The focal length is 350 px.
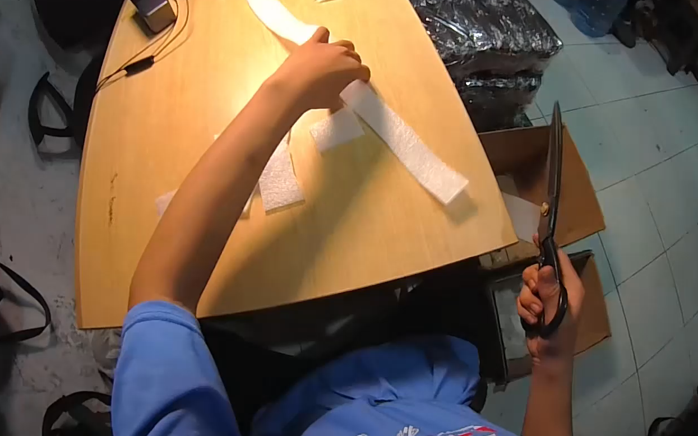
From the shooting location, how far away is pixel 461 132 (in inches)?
16.19

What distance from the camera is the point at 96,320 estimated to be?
0.342 metres

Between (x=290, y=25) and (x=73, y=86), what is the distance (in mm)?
993

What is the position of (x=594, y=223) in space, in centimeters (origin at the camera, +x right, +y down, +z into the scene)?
(69.7, 3.4, 80.1)

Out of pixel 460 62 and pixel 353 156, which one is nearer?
pixel 353 156

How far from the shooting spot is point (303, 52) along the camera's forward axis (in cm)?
33.9

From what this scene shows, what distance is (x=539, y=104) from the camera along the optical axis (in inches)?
54.18

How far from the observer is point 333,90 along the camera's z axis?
350 millimetres

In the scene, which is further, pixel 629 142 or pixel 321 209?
pixel 629 142

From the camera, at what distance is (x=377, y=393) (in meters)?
0.408

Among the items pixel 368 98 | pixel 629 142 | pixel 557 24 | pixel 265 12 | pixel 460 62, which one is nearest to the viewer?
pixel 368 98

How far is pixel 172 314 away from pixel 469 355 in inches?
17.44

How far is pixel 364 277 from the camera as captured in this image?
1.195 feet

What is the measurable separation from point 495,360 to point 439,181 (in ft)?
1.937

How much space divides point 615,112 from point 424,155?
5.893 feet

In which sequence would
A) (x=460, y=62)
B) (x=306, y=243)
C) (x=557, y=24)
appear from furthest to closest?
(x=557, y=24) → (x=460, y=62) → (x=306, y=243)

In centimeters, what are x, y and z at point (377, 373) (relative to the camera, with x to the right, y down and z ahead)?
(3.7, 21.2, 43.4)

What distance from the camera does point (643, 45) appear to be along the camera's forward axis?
1534 millimetres

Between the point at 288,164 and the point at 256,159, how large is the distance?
0.335ft

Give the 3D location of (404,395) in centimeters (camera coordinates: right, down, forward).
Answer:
(6.9, 23.2, 40.2)

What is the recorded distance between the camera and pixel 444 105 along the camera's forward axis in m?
0.423

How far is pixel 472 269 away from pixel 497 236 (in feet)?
1.287
